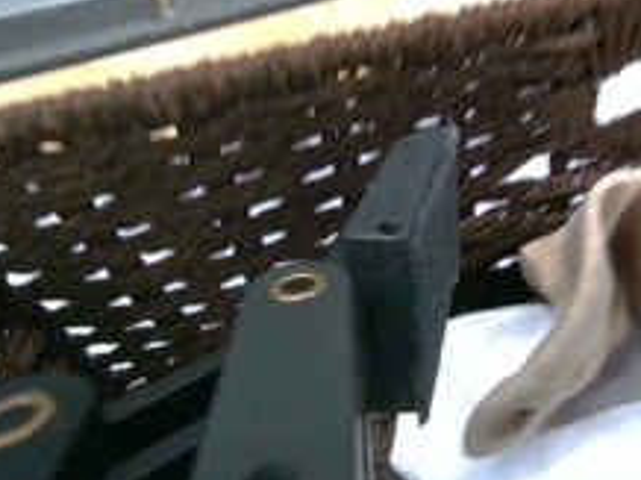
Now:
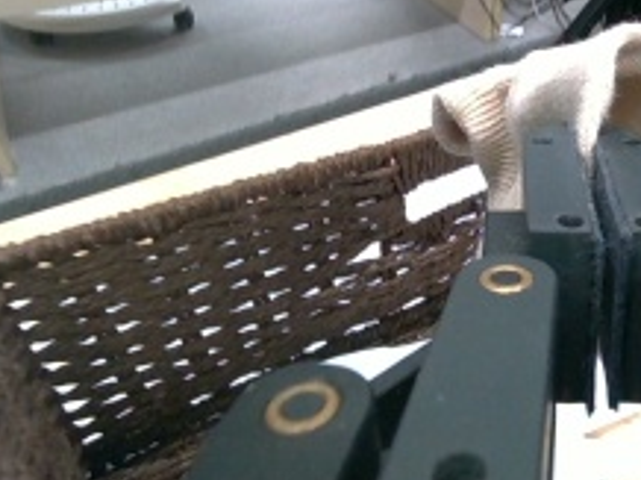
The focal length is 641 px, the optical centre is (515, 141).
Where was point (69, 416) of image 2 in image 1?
[91, 365]
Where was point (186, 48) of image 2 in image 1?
out of view
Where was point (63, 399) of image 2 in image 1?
[77, 344]
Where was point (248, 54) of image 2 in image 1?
out of view
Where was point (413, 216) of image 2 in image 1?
[604, 116]
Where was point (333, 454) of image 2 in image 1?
on the gripper
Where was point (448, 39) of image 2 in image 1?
out of view
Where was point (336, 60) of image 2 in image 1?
out of view
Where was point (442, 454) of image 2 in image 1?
on the gripper
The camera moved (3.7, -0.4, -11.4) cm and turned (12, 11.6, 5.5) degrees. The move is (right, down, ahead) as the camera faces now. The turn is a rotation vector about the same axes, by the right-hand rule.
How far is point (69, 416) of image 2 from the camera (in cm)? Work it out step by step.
Same point in image 1: (91, 365)
Lens distortion: small
With the camera's turn undone = (91, 365) rotated by (-12, -11.6, -5.5) degrees = (-163, 657)
Disparity in y = 657 − 416 = 241 px
Pixels from centre = 657 − 141 = 516 px
Depth = (focal length × move down − pixels from centre × move ahead) ÷ disparity = (641 × (-0.4) − 516 × (-11.4)) ÷ 241 = (-256.4 − (-5882.4)) ÷ 241 = 5626 ÷ 241 = 23.3 cm
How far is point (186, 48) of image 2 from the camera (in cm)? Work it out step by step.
Same point in image 1: out of view, so can't triangulate
Depth ≈ 170.2 cm
